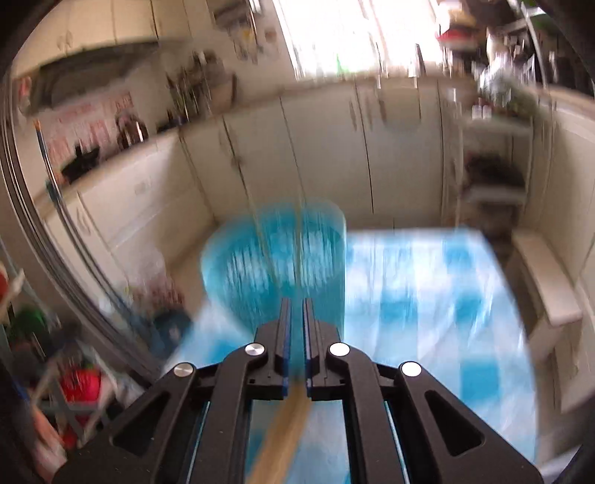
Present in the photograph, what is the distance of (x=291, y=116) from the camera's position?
3.286ft

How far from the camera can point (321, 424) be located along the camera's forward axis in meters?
0.206

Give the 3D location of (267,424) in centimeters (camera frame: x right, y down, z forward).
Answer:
(-3.7, 21.0, 21.5)

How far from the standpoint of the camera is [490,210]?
728mm

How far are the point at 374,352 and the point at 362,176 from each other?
99.3 centimetres

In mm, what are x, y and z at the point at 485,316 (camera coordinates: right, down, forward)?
(278, 98, 243)

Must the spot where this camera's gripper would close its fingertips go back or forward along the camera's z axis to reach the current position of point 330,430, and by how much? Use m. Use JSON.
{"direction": "forward", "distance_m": 0.068}

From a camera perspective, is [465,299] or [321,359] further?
[465,299]

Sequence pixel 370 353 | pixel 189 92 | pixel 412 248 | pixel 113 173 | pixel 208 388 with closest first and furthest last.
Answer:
pixel 208 388 → pixel 370 353 → pixel 412 248 → pixel 113 173 → pixel 189 92

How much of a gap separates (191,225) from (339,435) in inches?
58.78

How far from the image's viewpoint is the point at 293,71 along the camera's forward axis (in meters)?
1.264

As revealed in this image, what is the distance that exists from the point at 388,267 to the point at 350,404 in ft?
1.168

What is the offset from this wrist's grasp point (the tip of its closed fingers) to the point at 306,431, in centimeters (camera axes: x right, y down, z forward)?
(0.9, 17.1, 7.2)

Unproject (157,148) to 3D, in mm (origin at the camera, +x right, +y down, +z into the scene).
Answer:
(-843, -607, 1084)

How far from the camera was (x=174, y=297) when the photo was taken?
99.7 centimetres

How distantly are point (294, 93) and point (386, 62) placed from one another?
29.08 inches

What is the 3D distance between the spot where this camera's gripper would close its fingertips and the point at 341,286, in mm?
98

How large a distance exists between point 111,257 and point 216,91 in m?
1.425

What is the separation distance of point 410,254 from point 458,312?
15.1 cm

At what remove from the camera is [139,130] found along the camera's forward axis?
3.653 ft

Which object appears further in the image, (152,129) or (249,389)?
(152,129)

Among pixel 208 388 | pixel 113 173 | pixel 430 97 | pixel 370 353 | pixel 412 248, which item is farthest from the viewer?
pixel 113 173

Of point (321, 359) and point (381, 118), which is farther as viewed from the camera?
point (381, 118)

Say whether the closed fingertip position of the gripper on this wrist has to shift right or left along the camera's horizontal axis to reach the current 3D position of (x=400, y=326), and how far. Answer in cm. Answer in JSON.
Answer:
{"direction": "right", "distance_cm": 14.3}

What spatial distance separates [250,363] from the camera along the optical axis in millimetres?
73

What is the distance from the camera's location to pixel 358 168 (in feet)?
3.510

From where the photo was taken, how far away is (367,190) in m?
1.131
